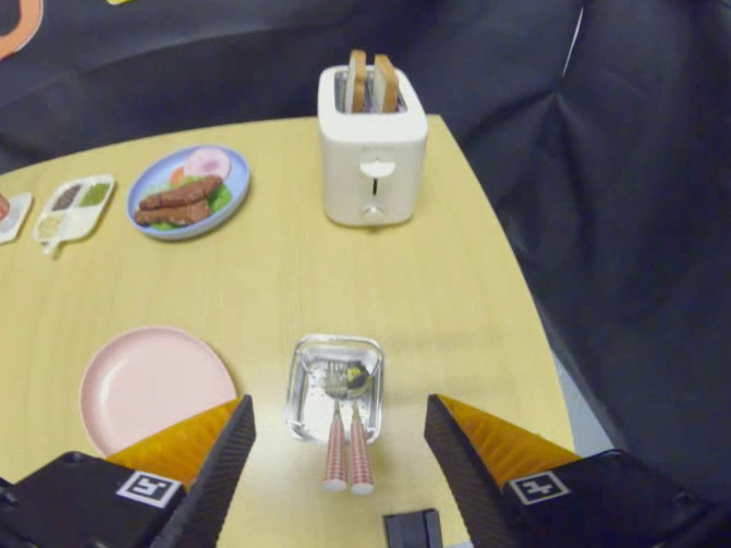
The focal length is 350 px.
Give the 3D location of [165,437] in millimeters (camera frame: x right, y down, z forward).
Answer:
(-69, 68, 96)

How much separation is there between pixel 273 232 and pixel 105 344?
0.926 ft

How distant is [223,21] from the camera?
17.95 inches

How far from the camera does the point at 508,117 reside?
77.0cm

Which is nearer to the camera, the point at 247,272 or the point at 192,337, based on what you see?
the point at 192,337

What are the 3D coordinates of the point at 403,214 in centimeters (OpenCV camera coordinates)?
(5.2, -9.2, 46.7)

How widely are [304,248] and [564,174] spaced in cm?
75.3

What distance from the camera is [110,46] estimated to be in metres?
0.41

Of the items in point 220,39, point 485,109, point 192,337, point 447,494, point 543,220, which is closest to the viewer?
point 447,494

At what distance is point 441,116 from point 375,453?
803 mm

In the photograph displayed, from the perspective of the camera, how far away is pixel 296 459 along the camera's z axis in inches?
11.98

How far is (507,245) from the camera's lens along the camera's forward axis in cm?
47.4

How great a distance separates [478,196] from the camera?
52.7 centimetres

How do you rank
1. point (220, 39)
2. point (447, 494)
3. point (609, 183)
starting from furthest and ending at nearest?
point (609, 183), point (220, 39), point (447, 494)

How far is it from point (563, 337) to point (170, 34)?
4.527 ft

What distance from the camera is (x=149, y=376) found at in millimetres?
328

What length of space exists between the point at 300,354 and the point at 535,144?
92.2 cm

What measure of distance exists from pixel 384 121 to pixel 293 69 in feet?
1.36

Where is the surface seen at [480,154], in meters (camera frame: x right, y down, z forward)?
(0.322, -0.372, 0.877)

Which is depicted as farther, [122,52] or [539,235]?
[539,235]

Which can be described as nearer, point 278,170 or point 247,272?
point 247,272

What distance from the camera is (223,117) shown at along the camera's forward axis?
660 millimetres

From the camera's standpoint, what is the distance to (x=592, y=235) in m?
0.77
